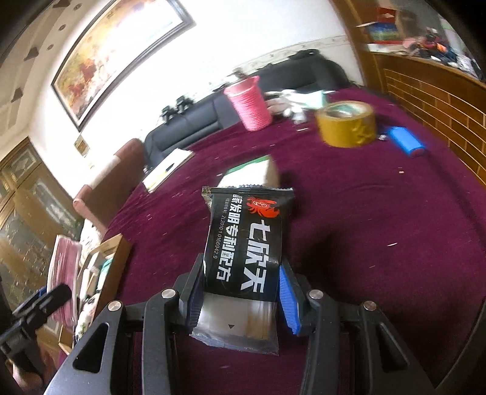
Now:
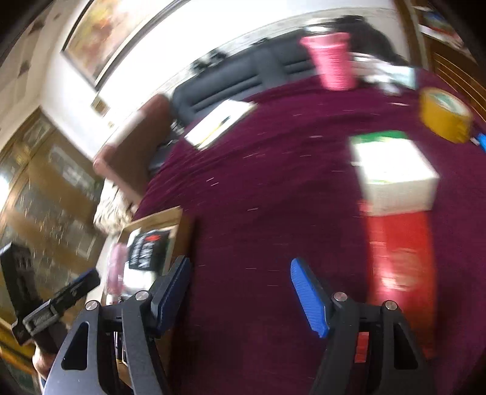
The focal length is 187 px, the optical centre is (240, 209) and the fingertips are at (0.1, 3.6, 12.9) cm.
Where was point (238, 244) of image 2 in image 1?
[150, 258]
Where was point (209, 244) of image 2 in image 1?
[136, 260]
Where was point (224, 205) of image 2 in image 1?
[150, 233]
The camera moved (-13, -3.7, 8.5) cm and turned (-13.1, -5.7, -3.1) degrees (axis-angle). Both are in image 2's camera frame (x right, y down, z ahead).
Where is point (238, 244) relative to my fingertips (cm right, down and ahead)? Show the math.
Match in image 1: (150, 258)
Lens distortion: too large to triangulate
Depth by eye ≈ 24.2 cm
Right of the camera = (x - centre x) × depth / focal length = (238 - 240) × 24.2 / 187 = -0.3 cm
Down from the camera = (y - centre y) × depth / focal length = (244 - 209) × 24.2 / 187 = 4.5 cm
From the fingertips = (right, down, depth) - fingertips = (-0.3, 4.5, 24.2) - (0.1, 3.6, 12.9) = (-0.4, 0.9, 11.3) cm
Between the fingers? no
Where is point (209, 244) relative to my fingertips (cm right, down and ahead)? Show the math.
Match in image 1: (136, 260)
Lens distortion: too large to triangulate
Depth by eye ≈ 26.8 cm
Right of the camera ≈ -4.6 cm
Down from the camera ≈ 5.1 cm
From the fingertips = (right, down, depth) - fingertips = (-4.6, 5.1, 26.8) - (0.1, 3.6, 12.9) = (-4.7, 1.5, 13.9) cm
Between the fingers? no
